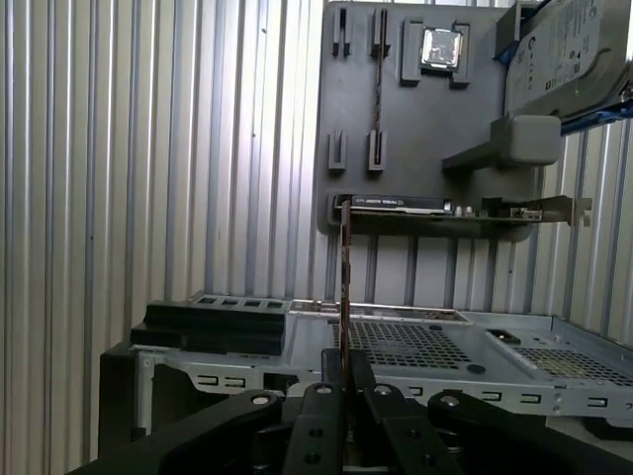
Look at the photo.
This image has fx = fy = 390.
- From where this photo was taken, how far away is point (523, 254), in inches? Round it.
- Approximately 15 in.
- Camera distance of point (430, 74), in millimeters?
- Roughly 361 mm from the viewpoint.
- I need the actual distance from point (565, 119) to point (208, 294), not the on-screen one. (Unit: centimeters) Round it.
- About 33 cm.
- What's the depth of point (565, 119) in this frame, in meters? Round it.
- 0.28 m or so.
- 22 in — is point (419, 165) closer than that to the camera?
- yes
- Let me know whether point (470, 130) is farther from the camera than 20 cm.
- yes
